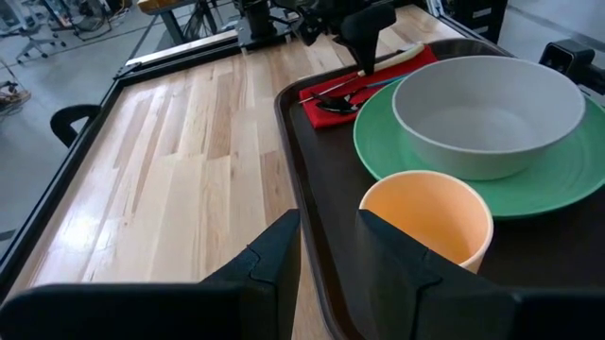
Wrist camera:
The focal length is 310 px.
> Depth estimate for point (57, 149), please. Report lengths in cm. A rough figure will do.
That's 240 centimeters.
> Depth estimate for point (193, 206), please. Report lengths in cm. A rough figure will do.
That's 40 centimeters.
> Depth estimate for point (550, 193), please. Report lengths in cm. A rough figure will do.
That's 28 centimeters.
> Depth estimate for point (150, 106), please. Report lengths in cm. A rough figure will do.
That's 64 centimeters.
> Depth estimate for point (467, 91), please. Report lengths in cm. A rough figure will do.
That's 38 centimeters.
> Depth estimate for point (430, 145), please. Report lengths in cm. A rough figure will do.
That's 29 centimeters.
